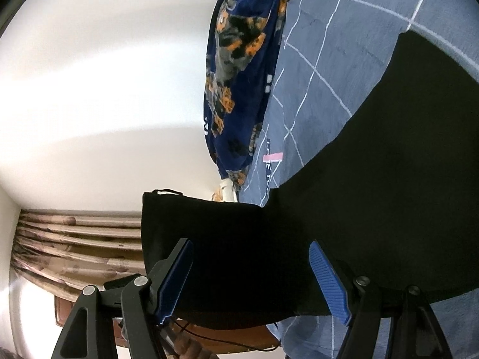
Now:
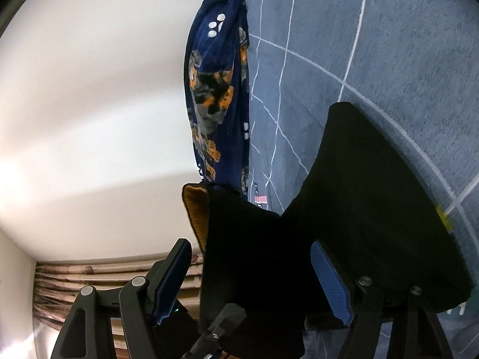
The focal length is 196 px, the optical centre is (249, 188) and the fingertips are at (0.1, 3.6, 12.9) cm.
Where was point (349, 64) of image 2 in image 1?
[418, 7]
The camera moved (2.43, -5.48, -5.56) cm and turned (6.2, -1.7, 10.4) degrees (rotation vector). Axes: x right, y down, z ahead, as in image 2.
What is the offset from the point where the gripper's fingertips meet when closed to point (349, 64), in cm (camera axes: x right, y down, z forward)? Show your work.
Match in image 1: (418, 7)
Lens distortion: too large to triangulate
Estimated depth ≈ 11.7 cm
Right of the camera ≈ 7.9 cm
Down from the camera ≈ -9.8 cm
Offset = (right, down, depth) − fingertips = (7.9, -9.8, 11.7) − (0.1, 3.6, 12.9) = (7.8, -13.4, -1.2) cm
Between the fingers? no
